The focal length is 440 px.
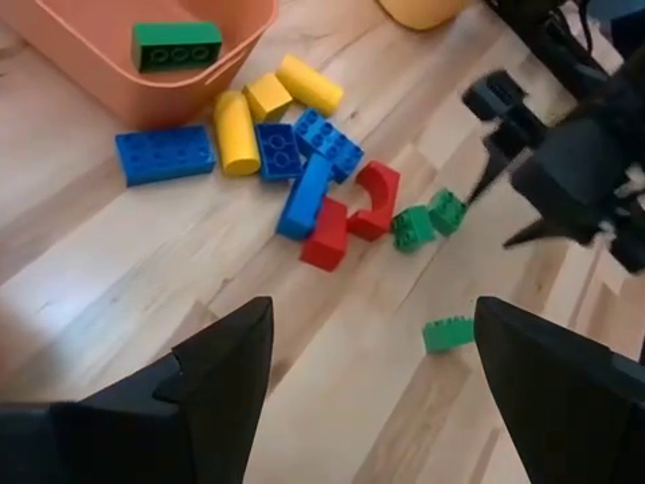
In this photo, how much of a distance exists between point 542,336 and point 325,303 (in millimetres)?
274

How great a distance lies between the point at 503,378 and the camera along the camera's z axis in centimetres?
9.1

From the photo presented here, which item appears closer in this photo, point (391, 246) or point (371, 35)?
point (391, 246)

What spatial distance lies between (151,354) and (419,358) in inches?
8.40

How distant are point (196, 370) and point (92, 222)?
0.271 metres

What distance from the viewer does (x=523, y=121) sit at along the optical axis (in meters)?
0.319

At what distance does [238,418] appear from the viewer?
80 millimetres

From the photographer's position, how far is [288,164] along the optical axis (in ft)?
1.170

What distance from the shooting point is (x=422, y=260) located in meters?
0.403

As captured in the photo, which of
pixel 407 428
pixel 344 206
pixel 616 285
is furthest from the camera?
pixel 616 285

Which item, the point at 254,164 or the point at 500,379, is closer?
the point at 500,379

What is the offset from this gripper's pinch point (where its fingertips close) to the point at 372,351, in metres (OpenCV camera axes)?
(0.028, 0.069, 0.244)

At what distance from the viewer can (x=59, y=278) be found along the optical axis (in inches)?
11.07

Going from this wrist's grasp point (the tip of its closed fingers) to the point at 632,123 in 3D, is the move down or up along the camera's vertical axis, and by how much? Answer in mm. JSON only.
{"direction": "up", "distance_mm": 92}

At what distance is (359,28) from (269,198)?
0.237m

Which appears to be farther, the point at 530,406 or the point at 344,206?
the point at 344,206

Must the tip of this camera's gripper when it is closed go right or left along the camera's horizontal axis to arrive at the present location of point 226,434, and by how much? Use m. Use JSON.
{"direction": "left", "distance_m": 0.029}

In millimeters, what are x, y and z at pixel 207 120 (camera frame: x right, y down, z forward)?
(-93, -98, 355)

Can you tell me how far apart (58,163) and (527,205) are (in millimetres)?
455

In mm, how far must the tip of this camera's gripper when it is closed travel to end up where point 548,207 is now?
204

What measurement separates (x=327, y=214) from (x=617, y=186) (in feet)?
0.675

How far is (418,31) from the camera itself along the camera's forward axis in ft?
1.666

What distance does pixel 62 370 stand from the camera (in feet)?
0.872

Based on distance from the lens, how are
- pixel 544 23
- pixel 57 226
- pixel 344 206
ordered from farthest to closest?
pixel 544 23 → pixel 344 206 → pixel 57 226

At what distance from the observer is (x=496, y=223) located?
45.8 cm

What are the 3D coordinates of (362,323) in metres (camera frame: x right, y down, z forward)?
(0.033, 0.067, 0.357)

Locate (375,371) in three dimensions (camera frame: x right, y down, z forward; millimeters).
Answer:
(43, 104, 348)
